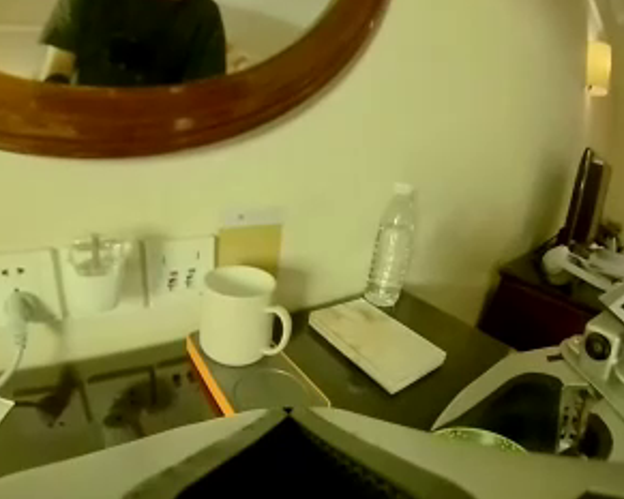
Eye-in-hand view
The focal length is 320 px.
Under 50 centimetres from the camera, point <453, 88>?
no

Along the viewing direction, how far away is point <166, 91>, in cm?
29.6 centimetres

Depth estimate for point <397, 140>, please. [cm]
57.2 centimetres

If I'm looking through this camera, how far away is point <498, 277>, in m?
1.197 metres

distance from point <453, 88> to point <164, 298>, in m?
0.696 metres

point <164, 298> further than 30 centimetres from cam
yes

